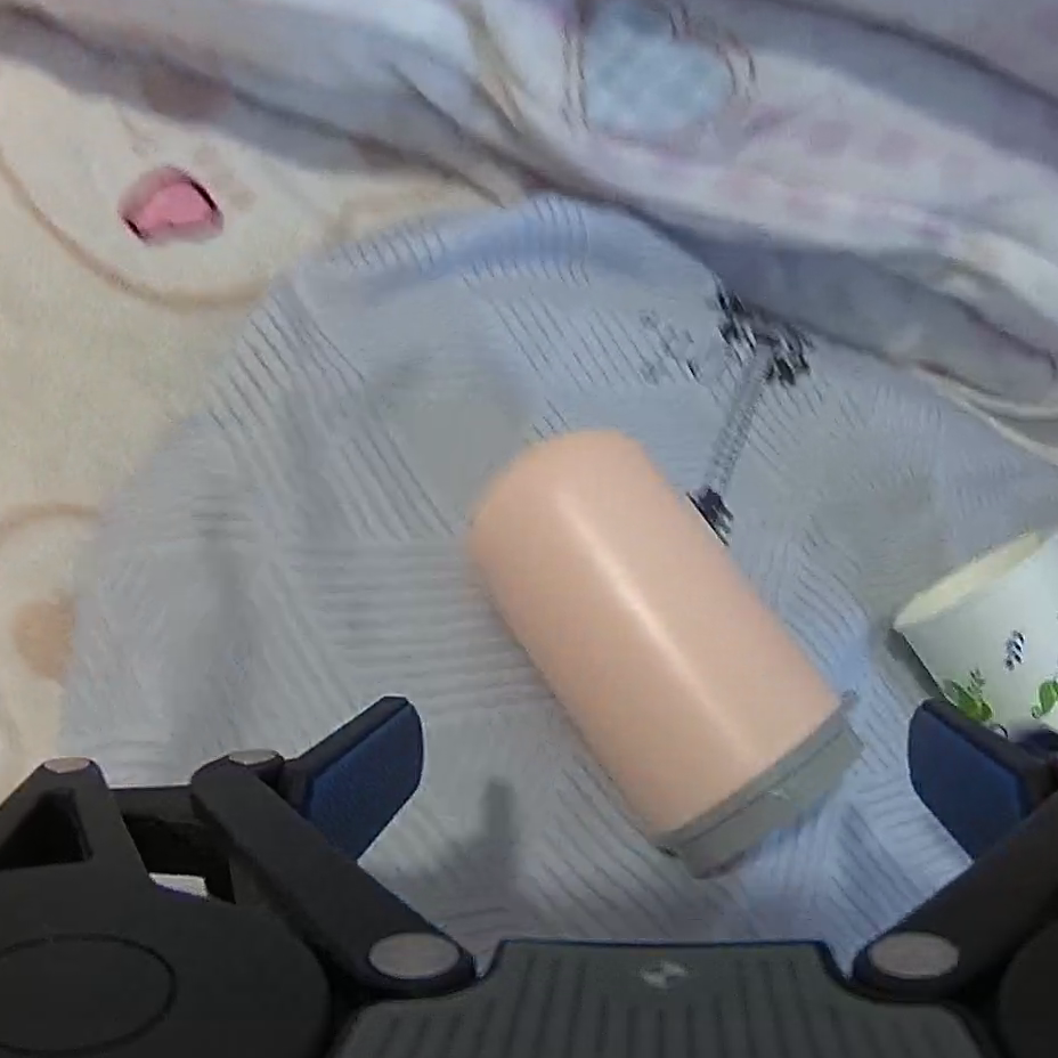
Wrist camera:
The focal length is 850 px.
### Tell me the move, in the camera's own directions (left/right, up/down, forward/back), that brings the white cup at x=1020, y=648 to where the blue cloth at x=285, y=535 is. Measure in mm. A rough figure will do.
left 224; up 37; back 28

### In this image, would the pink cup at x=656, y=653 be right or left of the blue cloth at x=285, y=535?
right

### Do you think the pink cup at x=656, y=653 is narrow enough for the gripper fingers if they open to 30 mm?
no

